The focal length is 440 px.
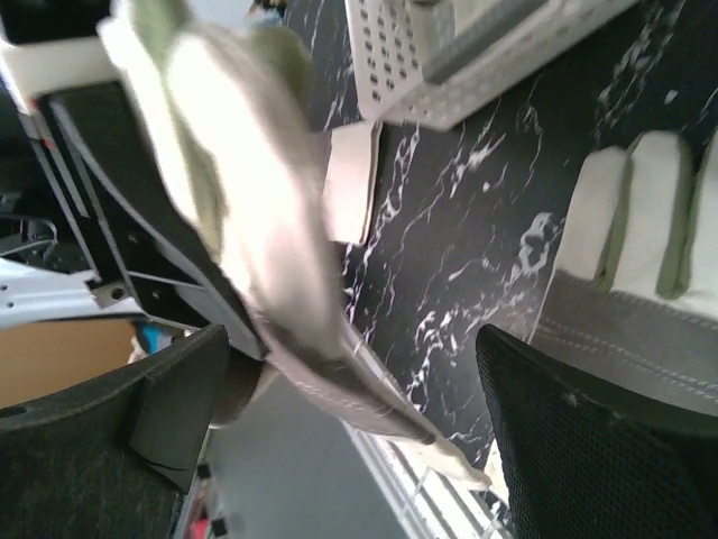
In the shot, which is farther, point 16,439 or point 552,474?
point 552,474

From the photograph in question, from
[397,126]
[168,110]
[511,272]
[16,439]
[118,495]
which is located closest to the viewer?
[16,439]

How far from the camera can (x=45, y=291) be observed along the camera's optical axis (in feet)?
1.413

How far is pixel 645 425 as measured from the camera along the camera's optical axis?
6.6 cm

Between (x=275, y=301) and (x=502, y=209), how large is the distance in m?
0.246

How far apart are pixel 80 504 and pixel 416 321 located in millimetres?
338

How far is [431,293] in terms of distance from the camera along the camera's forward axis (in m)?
0.380

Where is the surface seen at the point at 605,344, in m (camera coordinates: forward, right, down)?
(0.252, 0.141, 0.040)

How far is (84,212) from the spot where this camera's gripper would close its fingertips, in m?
0.127

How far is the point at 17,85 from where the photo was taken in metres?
0.160

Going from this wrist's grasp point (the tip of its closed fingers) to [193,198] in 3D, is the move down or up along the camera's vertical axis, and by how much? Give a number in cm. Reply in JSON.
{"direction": "up", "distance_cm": 4.4}

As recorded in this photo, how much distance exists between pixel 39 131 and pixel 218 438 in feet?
2.470

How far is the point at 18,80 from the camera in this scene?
0.160 metres

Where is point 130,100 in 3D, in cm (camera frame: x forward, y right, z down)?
(17.0, -8.9, -6.8)

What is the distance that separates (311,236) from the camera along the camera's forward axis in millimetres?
98

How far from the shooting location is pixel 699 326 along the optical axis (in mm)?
215

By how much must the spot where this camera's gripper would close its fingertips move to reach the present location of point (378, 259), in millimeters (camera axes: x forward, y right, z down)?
(291, 21, -34)

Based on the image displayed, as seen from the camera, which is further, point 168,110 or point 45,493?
point 168,110

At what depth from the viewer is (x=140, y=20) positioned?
127 mm

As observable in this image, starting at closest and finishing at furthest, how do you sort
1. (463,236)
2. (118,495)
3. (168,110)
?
(118,495) < (168,110) < (463,236)

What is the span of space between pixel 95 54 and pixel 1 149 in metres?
0.090

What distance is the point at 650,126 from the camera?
24.3 cm

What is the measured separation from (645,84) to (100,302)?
0.310m

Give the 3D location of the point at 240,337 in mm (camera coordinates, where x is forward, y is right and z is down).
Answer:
(170, -46, 24)

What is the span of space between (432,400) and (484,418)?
54 millimetres

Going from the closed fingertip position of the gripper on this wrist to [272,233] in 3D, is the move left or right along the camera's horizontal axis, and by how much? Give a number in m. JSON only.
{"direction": "left", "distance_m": 0.018}

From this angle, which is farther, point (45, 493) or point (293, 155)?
point (293, 155)
